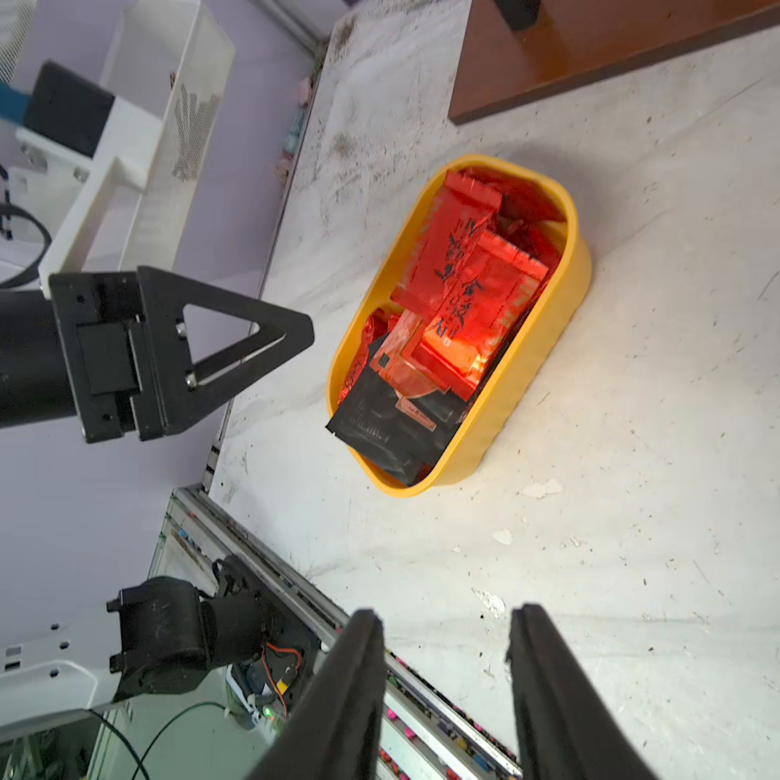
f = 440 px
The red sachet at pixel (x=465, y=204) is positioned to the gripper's right.
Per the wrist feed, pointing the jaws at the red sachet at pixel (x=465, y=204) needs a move up.
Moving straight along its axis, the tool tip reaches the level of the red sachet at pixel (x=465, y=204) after 12 inches.
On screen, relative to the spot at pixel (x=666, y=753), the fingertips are higher.
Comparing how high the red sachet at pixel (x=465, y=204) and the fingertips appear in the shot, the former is higher.
